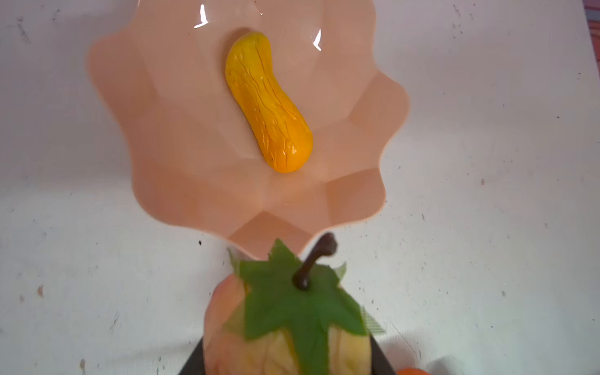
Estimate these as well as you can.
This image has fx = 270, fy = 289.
need distance pixel column 581, row 302 to pixel column 363, row 134
Report lengths in cm. Roughly is fine. -> 42 cm
Depth to pixel column 563, row 129, please. Report lengths in cm. Roughly is fine. -> 46 cm
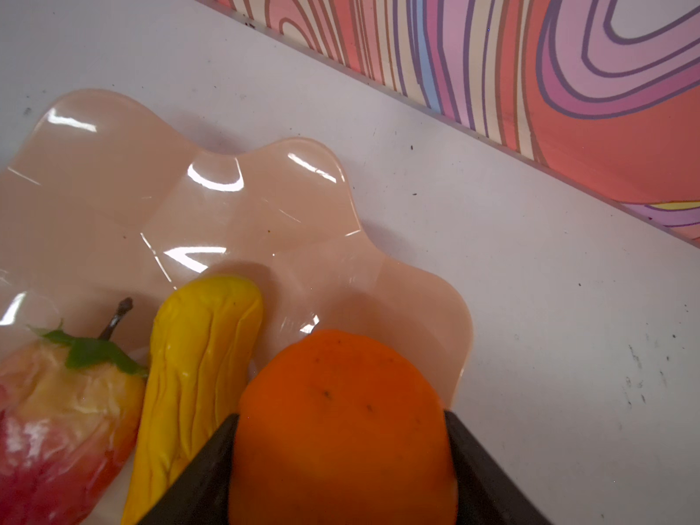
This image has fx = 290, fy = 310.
need distance pixel column 684, row 117 to pixel column 191, row 329
Report lengths in cm. Roughly is fine. -> 43 cm
Depth to pixel column 19, row 274, please. Report lengths in cm. Roughly is fine. -> 12 cm
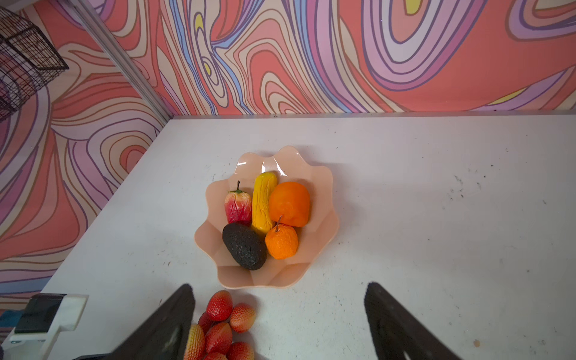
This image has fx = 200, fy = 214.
need distance pixel column 436, row 72 to pixel column 144, row 212
Report lengths in cm. Roughly is fine. -> 72 cm
Depth to pixel column 343, row 112, please. Report lengths in cm. Roughly is fine. -> 54 cm
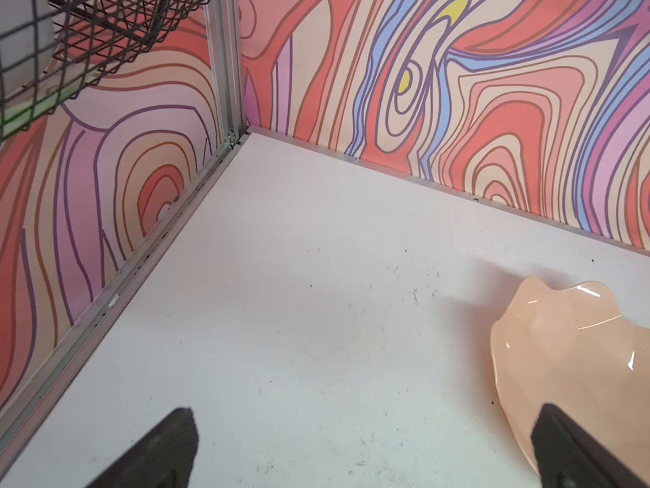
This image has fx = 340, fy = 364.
need distance pixel column 78, row 341 to pixel column 373, row 297
Report lengths in cm. Roughly is fine. -> 33 cm
Depth to pixel column 561, row 231, please. Report lengths in cm. Roughly is fine. -> 53 cm
